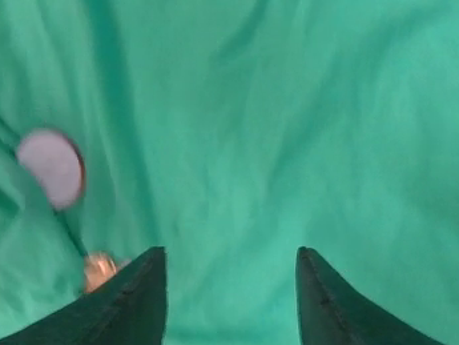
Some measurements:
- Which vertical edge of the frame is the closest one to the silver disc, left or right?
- Left
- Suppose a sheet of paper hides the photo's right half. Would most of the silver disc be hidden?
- No
